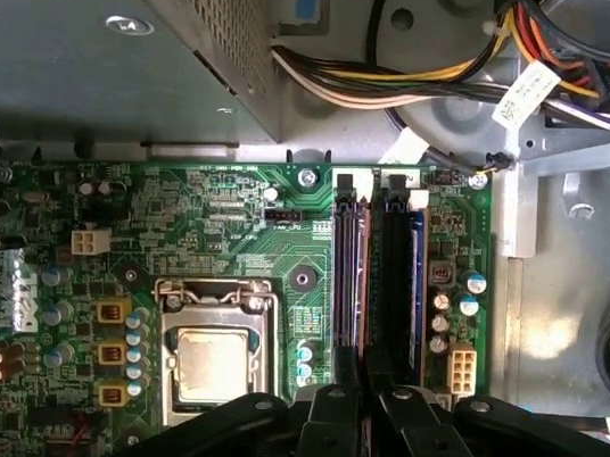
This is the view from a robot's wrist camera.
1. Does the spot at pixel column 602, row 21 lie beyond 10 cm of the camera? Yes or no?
Yes
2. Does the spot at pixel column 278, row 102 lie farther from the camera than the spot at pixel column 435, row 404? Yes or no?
Yes
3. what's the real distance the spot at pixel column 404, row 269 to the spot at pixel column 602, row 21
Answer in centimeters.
10.9 cm
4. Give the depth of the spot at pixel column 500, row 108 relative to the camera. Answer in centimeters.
16.3 cm
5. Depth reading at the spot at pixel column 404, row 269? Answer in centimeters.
16.9 cm
